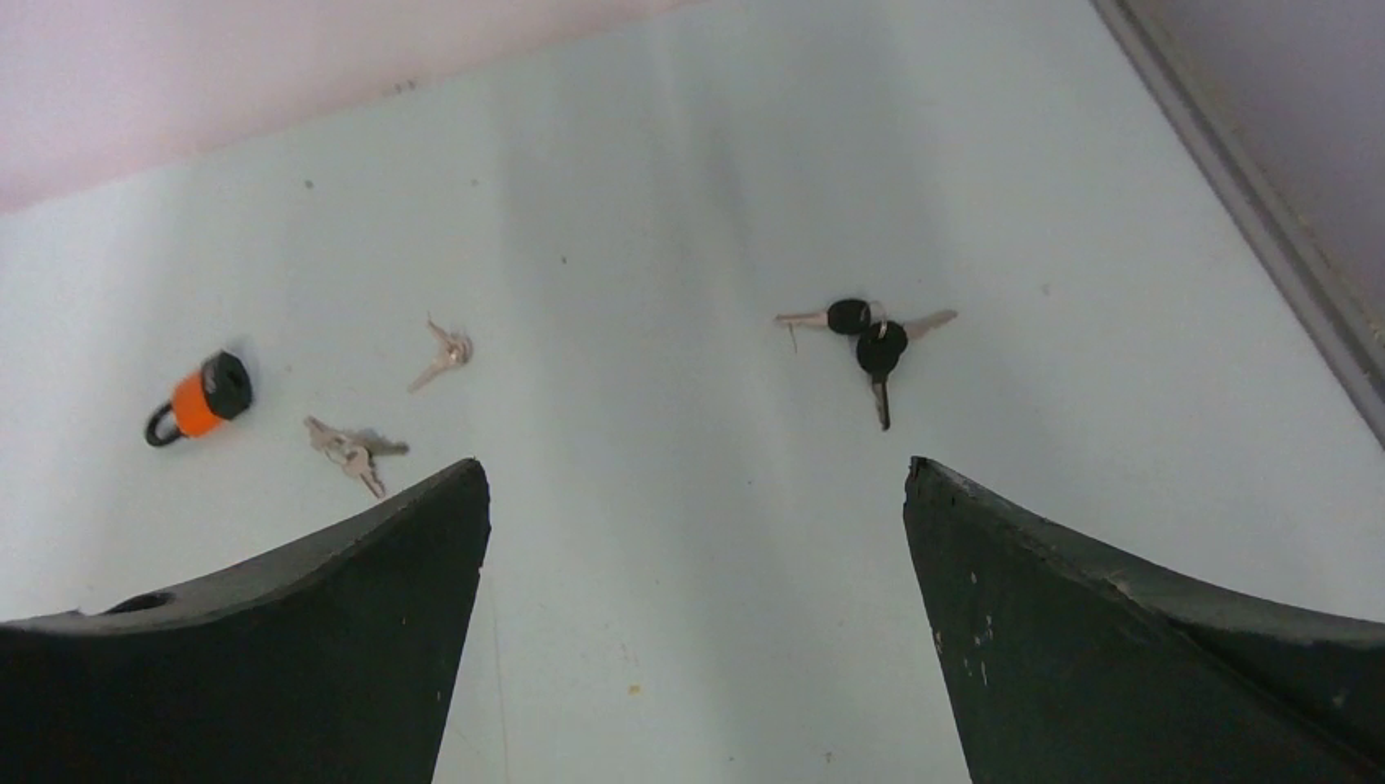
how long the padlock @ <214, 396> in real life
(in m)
approx. 0.076 m
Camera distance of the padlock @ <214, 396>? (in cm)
approx. 44.3 cm
